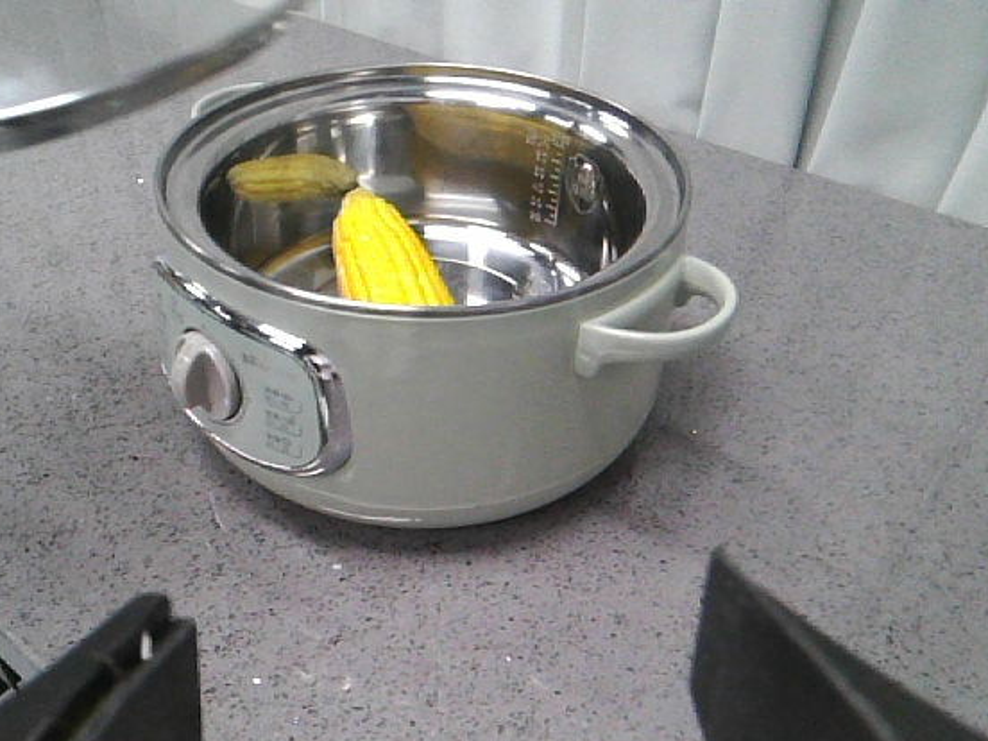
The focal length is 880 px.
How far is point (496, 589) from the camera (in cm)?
39.1
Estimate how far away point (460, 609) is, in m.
0.382
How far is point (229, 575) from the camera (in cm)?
39.4
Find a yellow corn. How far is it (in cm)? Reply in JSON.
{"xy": [387, 251], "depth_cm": 42.4}
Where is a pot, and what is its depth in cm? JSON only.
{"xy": [432, 412], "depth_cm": 34.0}
